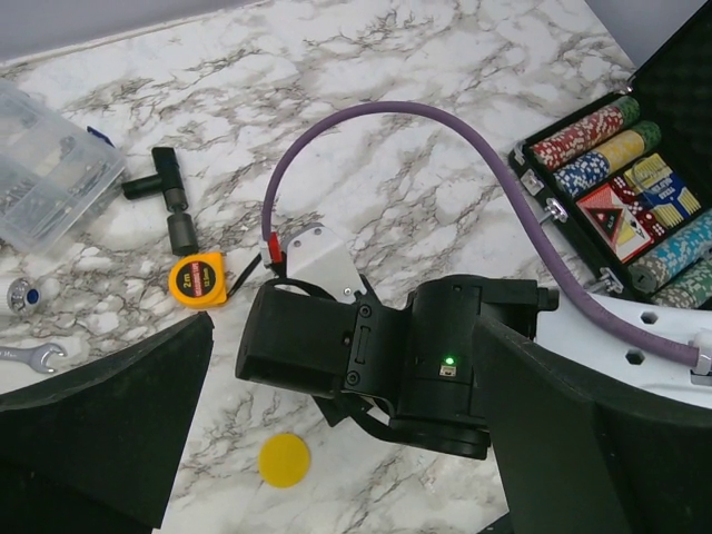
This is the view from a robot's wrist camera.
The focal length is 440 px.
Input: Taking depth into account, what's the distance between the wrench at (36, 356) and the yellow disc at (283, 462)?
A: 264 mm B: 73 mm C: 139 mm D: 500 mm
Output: A
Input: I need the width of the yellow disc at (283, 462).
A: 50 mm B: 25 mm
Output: A
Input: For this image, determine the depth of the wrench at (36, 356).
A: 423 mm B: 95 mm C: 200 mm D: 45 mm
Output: A
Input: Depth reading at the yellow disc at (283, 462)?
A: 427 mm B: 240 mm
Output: A
